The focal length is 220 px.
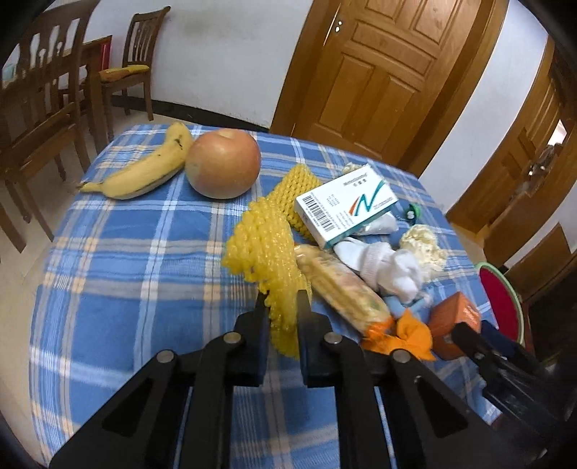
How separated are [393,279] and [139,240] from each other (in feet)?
0.655

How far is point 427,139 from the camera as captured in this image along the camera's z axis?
3.326ft

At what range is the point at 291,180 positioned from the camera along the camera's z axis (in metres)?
0.228

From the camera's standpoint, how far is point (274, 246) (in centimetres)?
12.2

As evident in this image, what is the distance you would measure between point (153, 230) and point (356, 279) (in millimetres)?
167

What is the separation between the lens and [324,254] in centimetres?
16.5

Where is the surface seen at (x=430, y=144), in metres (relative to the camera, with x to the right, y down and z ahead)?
(0.840, -0.549, 0.998)

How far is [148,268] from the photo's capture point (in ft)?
0.468

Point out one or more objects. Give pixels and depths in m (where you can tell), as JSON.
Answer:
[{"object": "yellow foam fruit net", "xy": [260, 245]}, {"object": "orange wrapper", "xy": [408, 332], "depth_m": 0.150}, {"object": "blue checked tablecloth", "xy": [144, 274], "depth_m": 0.139}, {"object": "apple", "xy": [224, 162], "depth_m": 0.166}, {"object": "snack packet", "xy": [343, 289], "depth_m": 0.148}, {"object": "medicine box", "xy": [346, 206], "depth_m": 0.188}]

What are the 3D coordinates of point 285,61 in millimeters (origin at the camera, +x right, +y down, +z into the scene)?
(0, -981, 932)

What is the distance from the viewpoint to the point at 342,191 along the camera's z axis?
19.4 centimetres

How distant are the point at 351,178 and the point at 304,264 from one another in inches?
3.86

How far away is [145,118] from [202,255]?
179.4 cm

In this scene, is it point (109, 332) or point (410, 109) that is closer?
point (109, 332)

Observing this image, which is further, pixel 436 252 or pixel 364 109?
pixel 364 109

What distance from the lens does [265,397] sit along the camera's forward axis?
114 millimetres

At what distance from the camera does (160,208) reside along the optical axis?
0.178 m

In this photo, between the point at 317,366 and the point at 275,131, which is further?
the point at 275,131
